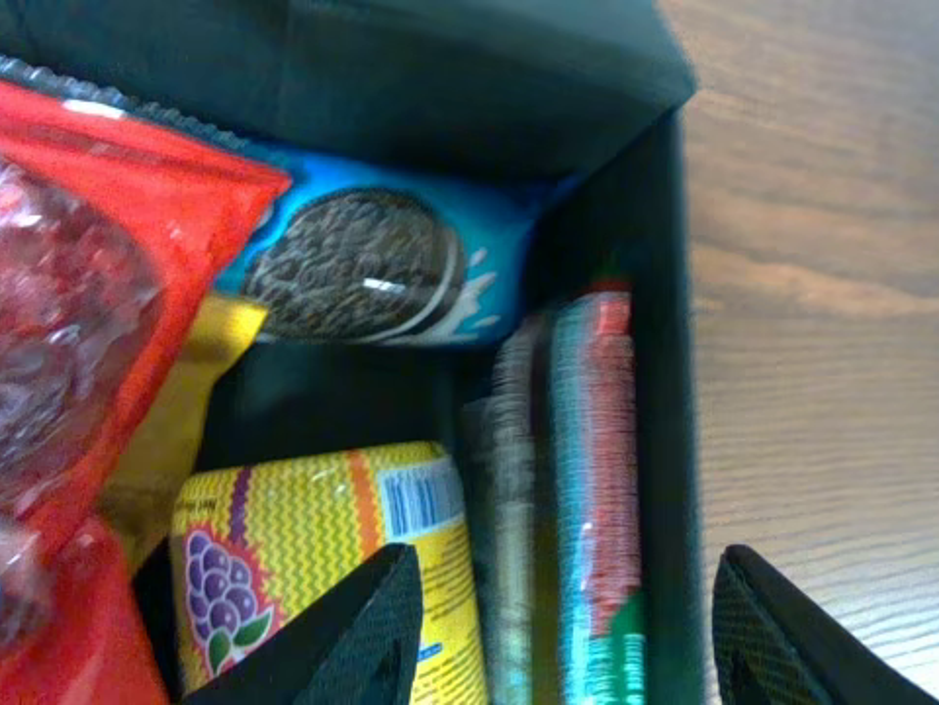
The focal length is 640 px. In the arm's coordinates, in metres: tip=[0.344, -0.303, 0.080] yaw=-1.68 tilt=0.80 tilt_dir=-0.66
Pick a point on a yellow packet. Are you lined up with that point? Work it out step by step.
Yellow packet: at (151, 472)
Where the gripper would land if lowered straight down: (468, 554)
Gap right in the picture ≈ -0.058 m
Gap up in the picture ≈ 0.016 m
Picture right, in the arm's axes = (cos(yaw), sin(yaw)) = (cos(-1.68), sin(-1.68)) = (-0.109, -0.994)
Picture up, in the arm's axes = (-sin(yaw), cos(yaw)) = (0.994, -0.109)
Move = gap right × picture right + gap up × picture up = -0.058 × (-0.109, -0.994) + 0.016 × (0.994, -0.109) = (0.022, 0.056) m
Goal = tip + move = (0.344, -0.303) + (0.022, 0.056) = (0.366, -0.247) m
Distance to move = √(0.022² + 0.056²) = 0.060 m
Lined up (within 0.02 m)? 0.060 ≥ 0.02, so no
